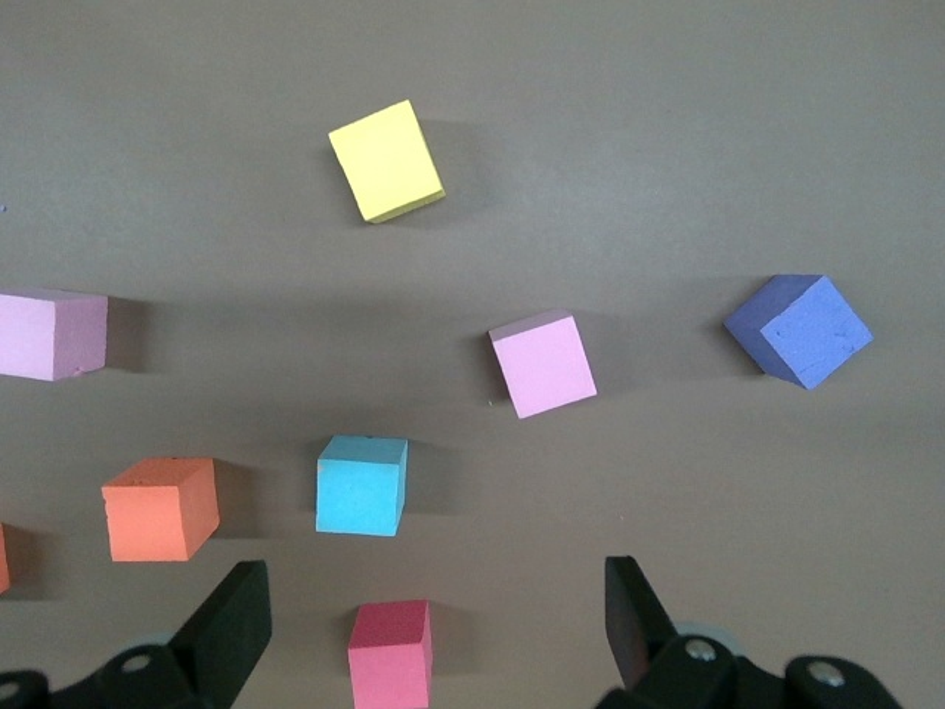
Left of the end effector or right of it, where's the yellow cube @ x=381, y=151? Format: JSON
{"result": "left"}

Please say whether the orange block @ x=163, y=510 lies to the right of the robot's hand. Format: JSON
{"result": false}

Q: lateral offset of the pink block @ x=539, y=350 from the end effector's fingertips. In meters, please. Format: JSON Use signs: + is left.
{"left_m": -0.058}

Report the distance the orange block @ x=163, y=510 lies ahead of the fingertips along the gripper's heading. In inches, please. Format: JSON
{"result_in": 10.2}

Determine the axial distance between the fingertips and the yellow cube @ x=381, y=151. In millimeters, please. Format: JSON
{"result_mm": 241}

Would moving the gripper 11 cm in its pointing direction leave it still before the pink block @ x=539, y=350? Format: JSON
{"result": true}

